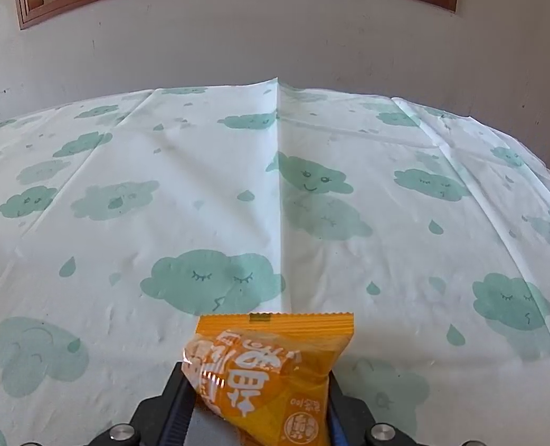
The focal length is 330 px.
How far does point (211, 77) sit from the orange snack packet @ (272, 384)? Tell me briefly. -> approx 110.6 cm
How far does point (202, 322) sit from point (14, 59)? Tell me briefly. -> approx 148.5 cm
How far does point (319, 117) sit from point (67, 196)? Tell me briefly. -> approx 26.0 cm
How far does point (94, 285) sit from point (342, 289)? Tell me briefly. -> approx 13.0 cm
